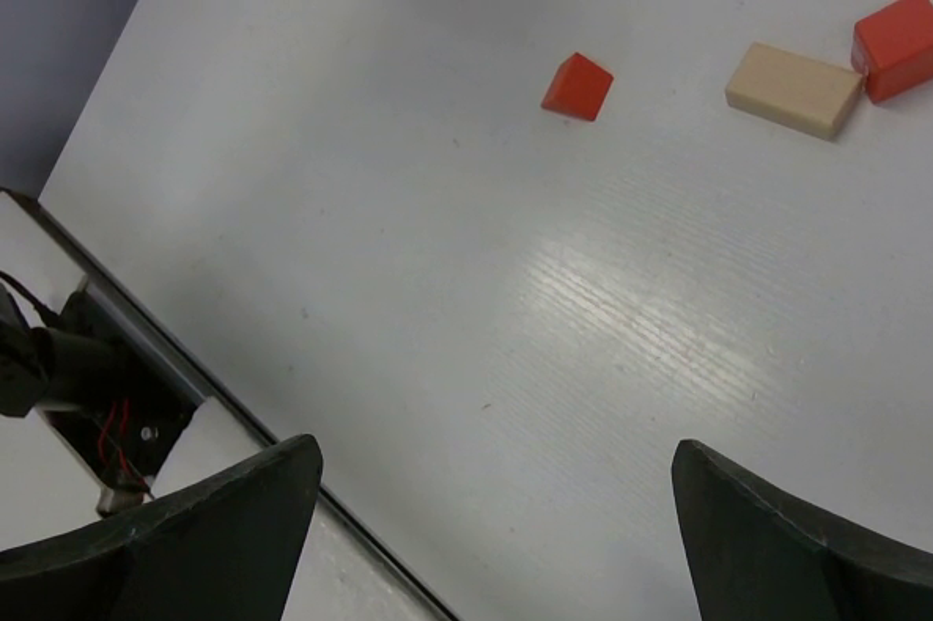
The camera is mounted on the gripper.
- Which arrow key, right or left, moves a cursor on this image from the red-orange block at (578,90) toward the pale block at (809,95)?
A: right
B: left
- A
- In a left-right flipped copy of this picture, which side would the pale block at (809,95) be on relative to the red-orange block at (578,90), left or right?
A: left
B: right
- A
